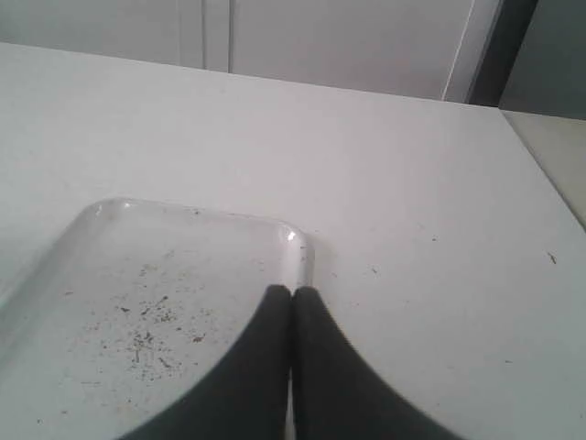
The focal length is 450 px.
Prompt: Estimate how far the tray at (x=299, y=259) sits to the left or right of the gripper tips. Roughly is fine.
Response: 1 centimeter right.

Prompt: Compute the distance along the gripper's forward axis from the finger tips to the tray at (x=299, y=259). Roughly is fine.
Response: Roughly 23 centimeters.

